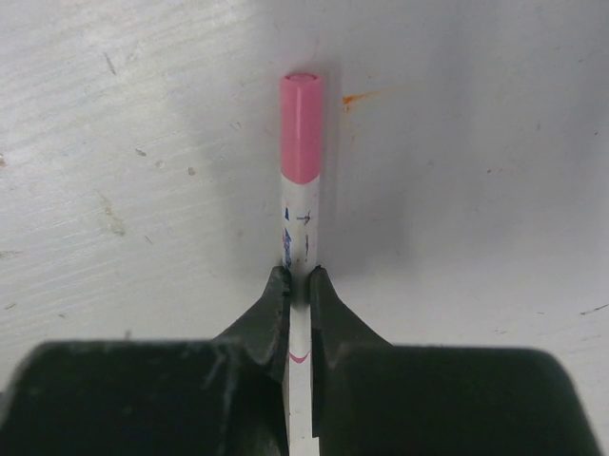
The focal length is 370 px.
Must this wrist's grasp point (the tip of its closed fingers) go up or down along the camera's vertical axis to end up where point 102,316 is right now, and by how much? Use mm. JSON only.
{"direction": "down", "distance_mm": 21}

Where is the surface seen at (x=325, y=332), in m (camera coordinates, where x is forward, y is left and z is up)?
(0.082, -0.004, -0.023)

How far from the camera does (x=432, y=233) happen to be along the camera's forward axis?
5.50 inches

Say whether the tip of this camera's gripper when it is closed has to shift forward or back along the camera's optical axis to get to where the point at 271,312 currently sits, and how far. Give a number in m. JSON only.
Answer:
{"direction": "back", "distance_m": 0.053}

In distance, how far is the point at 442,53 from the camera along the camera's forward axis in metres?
0.104

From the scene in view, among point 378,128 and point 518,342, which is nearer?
point 378,128

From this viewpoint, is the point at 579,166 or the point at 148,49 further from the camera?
the point at 579,166

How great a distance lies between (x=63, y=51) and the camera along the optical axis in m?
0.102

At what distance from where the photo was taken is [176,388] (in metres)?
0.032

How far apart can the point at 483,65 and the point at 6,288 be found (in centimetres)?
19.7

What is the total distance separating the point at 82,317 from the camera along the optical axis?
164mm

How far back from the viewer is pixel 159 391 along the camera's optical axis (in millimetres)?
32

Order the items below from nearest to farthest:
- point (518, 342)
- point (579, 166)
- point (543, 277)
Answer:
point (579, 166), point (543, 277), point (518, 342)

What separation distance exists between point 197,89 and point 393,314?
12.1 centimetres

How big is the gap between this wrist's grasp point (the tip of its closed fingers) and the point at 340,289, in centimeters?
1.9

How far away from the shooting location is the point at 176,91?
10.9 centimetres

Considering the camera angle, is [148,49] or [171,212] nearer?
[148,49]

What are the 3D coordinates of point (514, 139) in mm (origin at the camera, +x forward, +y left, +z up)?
(119, -67, 30)

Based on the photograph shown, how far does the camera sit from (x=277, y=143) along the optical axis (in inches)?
4.67

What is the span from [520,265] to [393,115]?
8.6 cm

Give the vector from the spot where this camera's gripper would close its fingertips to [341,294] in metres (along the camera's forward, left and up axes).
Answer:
(0.008, -0.016, -0.009)

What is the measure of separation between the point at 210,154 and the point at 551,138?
110mm

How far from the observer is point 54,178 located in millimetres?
124

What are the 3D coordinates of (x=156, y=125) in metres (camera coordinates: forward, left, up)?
(0.115, 0.046, 0.033)

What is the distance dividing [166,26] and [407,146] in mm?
79

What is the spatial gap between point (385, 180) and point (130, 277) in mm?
108

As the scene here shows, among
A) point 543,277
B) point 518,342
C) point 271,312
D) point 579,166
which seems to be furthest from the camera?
point 518,342
